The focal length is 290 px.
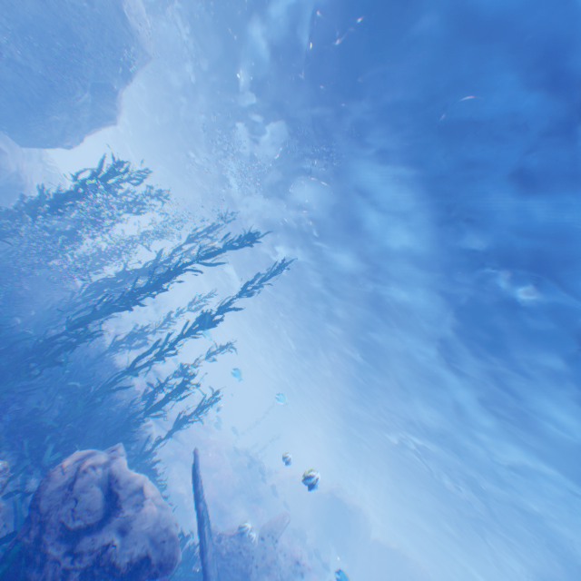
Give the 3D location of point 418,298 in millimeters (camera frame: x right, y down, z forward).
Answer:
(5499, 333, 12523)

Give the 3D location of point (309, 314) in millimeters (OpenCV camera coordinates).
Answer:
(1422, 1839, 22203)

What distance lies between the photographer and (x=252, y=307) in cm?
3303

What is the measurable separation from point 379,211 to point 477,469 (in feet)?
51.0

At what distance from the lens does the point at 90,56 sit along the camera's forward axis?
11195 mm

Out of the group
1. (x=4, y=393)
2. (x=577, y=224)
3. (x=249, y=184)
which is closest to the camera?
(x=4, y=393)

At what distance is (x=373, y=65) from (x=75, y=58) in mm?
11179

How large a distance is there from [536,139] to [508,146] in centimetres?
57

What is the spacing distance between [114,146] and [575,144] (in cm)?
5181

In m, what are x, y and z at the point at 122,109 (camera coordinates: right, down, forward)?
(-7.60, -8.17, 13.11)

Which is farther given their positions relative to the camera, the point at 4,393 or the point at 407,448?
the point at 407,448

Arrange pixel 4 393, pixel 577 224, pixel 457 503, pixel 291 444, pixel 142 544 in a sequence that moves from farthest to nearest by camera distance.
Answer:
pixel 291 444 > pixel 457 503 > pixel 577 224 > pixel 4 393 > pixel 142 544

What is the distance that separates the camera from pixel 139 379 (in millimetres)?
22578

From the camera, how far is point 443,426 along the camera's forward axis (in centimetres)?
1641

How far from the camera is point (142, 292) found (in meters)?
8.28

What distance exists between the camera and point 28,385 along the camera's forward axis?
26.2ft

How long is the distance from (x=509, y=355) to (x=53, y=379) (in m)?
14.7

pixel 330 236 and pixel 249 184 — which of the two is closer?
pixel 330 236

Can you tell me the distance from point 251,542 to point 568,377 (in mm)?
12161

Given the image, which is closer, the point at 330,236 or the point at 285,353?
the point at 330,236

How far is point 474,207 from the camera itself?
872 centimetres

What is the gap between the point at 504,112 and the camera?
700cm

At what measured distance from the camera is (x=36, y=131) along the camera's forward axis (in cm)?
1191
